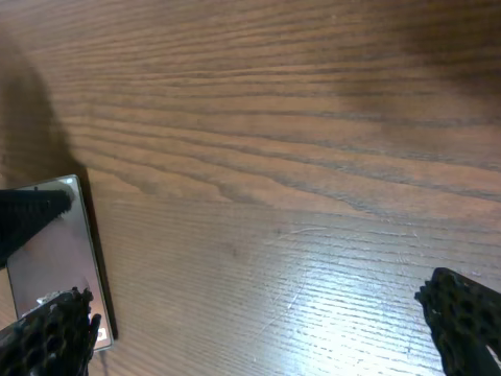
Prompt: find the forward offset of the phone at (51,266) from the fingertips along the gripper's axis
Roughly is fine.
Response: Roughly 18 cm ahead of the tips.

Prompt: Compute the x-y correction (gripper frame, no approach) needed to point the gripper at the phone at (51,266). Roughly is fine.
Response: It's 18 cm left and 13 cm down.

